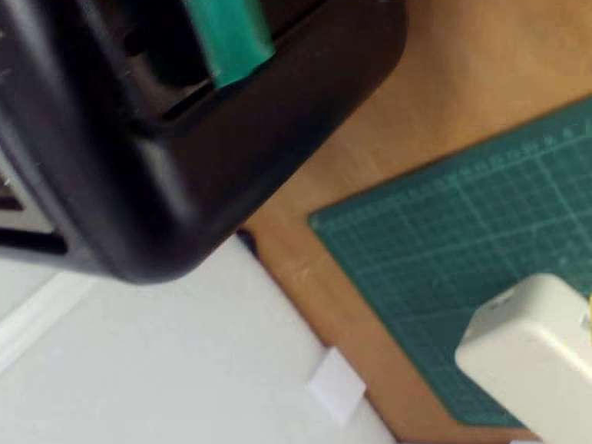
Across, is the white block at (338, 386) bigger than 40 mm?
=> Yes
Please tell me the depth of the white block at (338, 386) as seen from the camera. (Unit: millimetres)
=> The camera is 787 mm from the white block at (338, 386).
